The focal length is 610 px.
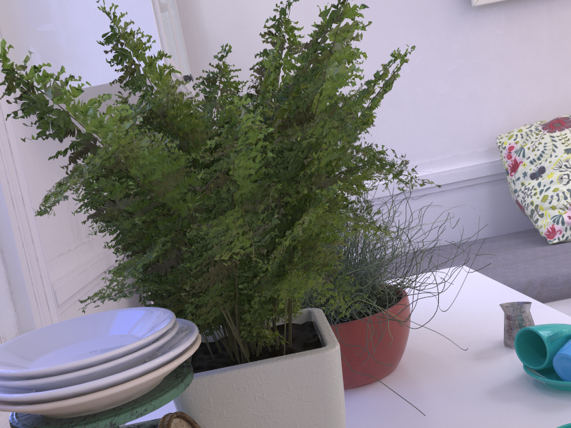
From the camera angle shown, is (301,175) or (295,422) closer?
(301,175)

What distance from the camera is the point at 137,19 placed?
150cm

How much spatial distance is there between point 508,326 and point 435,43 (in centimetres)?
181

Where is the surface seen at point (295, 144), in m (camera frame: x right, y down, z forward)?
(0.01, -0.05, 0.48)

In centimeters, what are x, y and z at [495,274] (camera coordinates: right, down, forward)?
(65, 19, 191)

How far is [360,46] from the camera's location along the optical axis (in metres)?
2.48

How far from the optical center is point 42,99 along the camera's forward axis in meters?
0.42

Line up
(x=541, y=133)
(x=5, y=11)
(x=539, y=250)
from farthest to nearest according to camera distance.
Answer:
(x=541, y=133) → (x=539, y=250) → (x=5, y=11)

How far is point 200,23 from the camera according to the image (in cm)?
243

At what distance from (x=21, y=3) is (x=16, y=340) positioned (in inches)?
49.6

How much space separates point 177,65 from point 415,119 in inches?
44.2

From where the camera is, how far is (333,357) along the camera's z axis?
56cm

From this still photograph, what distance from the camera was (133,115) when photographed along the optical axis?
0.52 meters

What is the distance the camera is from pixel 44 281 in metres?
1.43

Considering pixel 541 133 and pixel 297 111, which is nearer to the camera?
pixel 297 111

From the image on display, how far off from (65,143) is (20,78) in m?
1.53

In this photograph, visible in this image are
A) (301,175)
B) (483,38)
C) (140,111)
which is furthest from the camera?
(483,38)

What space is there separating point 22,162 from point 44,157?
0.73ft

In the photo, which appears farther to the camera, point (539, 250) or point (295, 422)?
point (539, 250)

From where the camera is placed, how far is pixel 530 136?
2.34 m

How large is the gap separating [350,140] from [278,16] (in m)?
2.17

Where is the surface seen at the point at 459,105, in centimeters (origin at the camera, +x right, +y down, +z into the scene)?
(72, -44, 253)

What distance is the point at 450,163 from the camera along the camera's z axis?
8.34 feet
